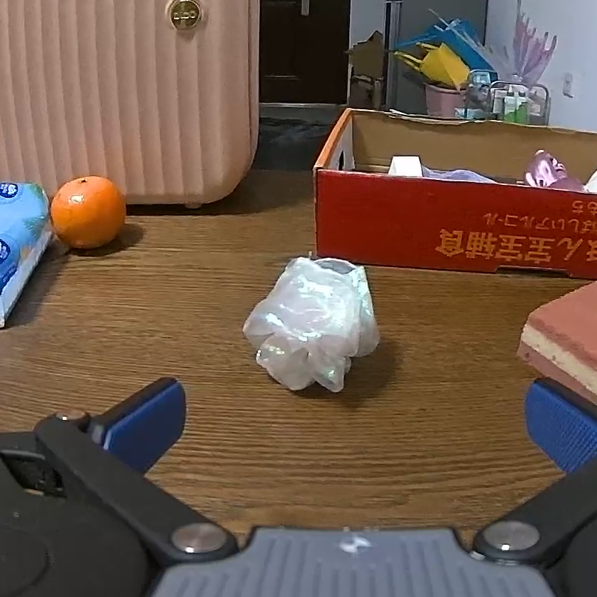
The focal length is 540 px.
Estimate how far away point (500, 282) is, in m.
0.378
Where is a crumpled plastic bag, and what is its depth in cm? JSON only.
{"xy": [313, 321], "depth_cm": 23.9}
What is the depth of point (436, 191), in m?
0.361
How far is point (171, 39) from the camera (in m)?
0.395
